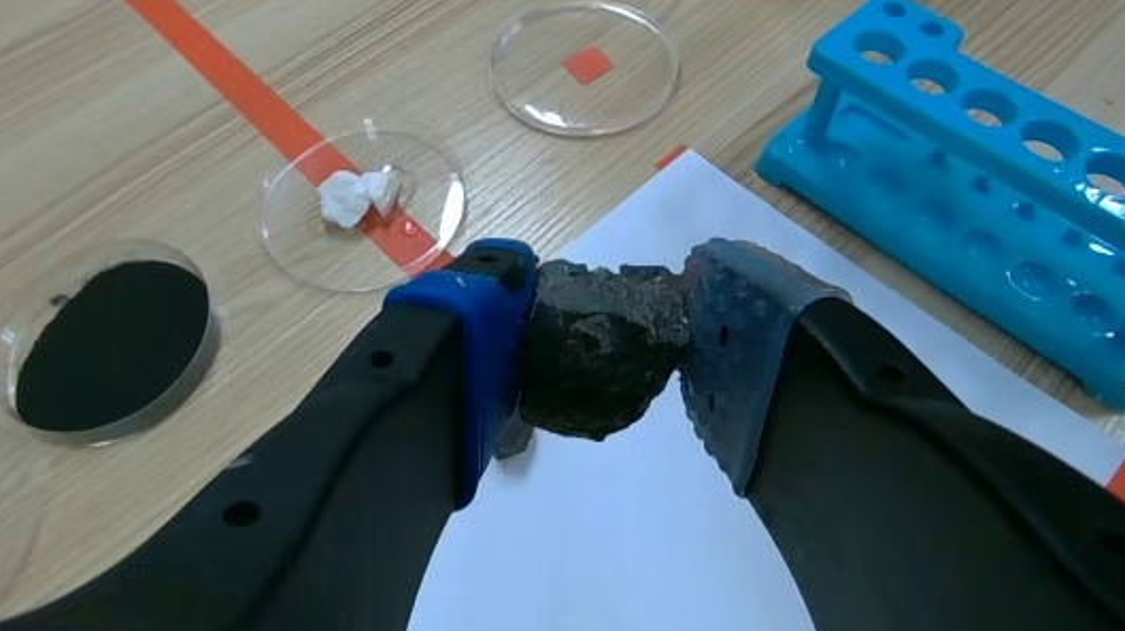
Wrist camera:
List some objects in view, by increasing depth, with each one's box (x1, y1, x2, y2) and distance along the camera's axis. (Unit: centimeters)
- clear glass dish: [259, 121, 466, 293]; 34.4 cm
- white chunk: [319, 170, 372, 229]; 34.6 cm
- white chunk: [362, 172, 400, 217]; 35.0 cm
- clear glass dish: [489, 0, 681, 136]; 40.0 cm

